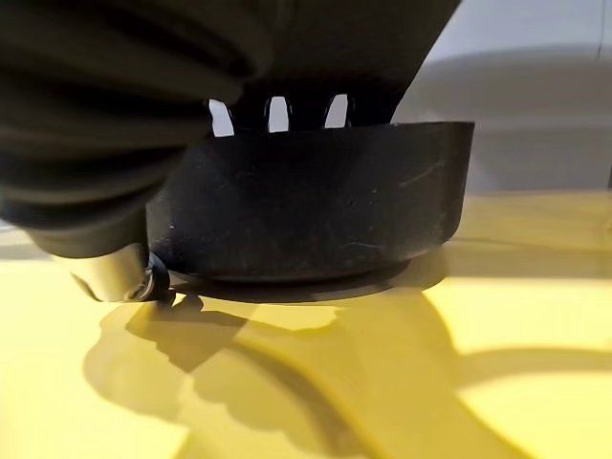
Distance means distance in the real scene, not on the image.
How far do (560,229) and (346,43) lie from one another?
0.149 m

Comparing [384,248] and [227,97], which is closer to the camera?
[227,97]

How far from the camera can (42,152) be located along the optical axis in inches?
1.78

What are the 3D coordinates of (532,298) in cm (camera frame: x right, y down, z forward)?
(8.2, 1.9, 10.3)

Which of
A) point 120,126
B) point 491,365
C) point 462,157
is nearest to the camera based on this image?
point 120,126

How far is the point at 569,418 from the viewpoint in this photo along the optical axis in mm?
65

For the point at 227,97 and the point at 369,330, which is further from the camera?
the point at 369,330

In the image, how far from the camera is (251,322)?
10.6 centimetres

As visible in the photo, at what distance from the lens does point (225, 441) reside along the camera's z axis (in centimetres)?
6.6

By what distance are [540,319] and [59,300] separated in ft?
0.593

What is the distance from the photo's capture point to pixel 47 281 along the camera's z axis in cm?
14.9

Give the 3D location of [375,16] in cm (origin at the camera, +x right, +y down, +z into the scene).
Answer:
(2.1, -5.7, 7.6)

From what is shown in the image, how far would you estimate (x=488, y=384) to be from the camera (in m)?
0.074

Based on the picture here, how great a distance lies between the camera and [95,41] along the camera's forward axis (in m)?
0.040

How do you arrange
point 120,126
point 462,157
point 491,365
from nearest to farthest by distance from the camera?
point 120,126
point 491,365
point 462,157

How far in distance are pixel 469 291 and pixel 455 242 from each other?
0.048 meters

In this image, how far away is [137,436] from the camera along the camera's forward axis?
0.223 ft

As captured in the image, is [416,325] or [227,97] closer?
[227,97]

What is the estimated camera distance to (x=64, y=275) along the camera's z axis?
155 mm

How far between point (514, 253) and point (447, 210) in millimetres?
51

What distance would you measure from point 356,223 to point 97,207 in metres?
0.072

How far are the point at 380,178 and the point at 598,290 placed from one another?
86mm

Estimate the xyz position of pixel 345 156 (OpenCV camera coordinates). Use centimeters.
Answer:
(1.7, -2.7, 9.3)
